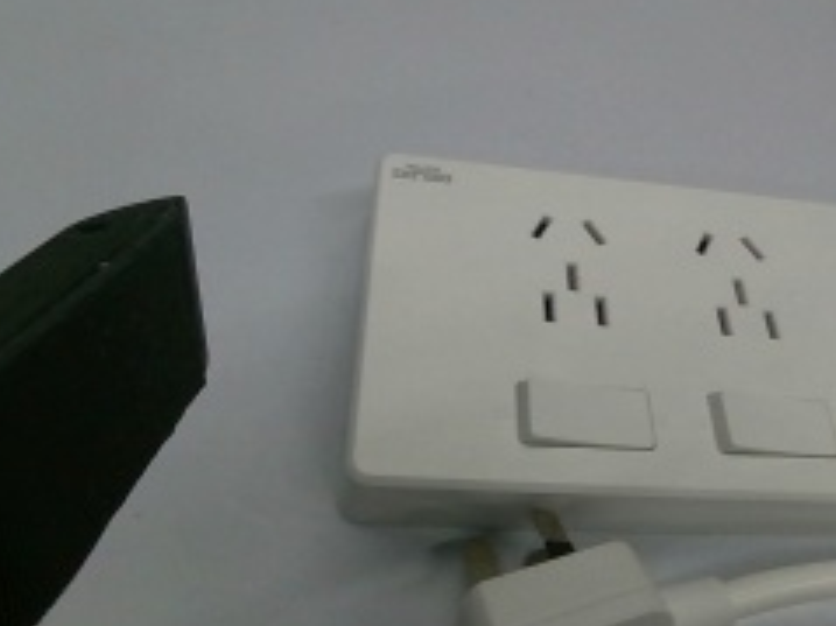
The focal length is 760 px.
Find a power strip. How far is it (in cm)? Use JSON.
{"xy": [645, 351], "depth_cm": 17.7}
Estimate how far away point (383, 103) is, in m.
0.245
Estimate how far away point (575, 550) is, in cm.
15.4
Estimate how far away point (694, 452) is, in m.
0.164
